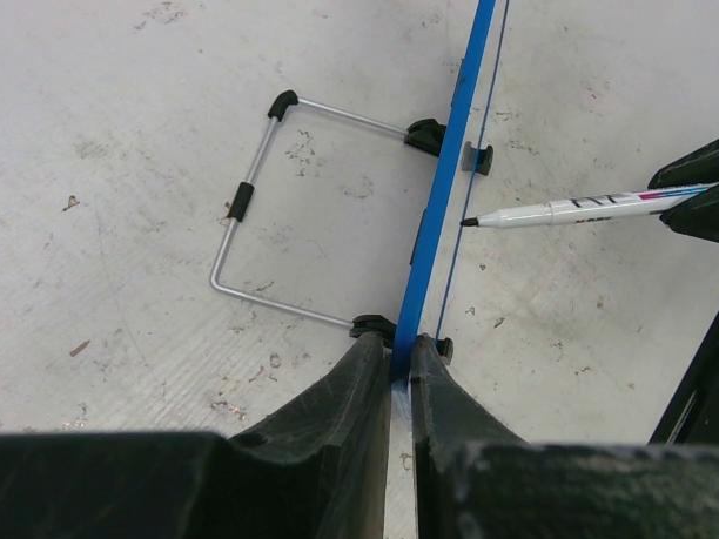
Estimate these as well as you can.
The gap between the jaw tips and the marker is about 3.9 in.
